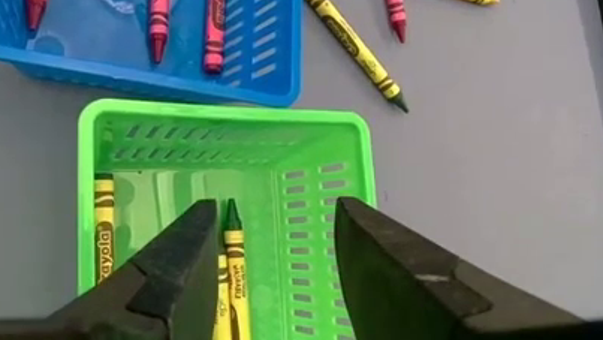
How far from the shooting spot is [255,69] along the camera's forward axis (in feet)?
0.66

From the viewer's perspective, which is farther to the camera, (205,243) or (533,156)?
(533,156)

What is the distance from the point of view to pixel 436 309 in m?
0.07

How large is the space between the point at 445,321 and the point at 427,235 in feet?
0.75

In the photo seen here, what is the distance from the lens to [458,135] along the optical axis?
312 millimetres

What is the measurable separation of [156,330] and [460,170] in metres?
0.28

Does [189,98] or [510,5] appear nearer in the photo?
[189,98]

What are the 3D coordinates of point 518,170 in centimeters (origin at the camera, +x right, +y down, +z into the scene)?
(13.8, -0.1, 33.8)

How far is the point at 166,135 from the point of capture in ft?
0.57

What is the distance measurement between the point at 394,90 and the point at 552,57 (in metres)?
0.17

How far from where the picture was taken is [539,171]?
0.35 meters

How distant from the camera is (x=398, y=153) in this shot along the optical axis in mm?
284

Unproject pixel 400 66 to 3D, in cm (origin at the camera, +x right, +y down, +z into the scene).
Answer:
(5.7, -6.1, 29.4)

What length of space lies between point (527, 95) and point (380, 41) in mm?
128

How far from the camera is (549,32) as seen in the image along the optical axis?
379mm

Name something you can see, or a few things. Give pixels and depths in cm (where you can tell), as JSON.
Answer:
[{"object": "green tray", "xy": [225, 125], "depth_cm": 17.3}, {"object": "blue tray", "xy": [127, 69]}]

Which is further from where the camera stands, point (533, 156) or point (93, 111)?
point (533, 156)

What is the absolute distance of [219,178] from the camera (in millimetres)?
221
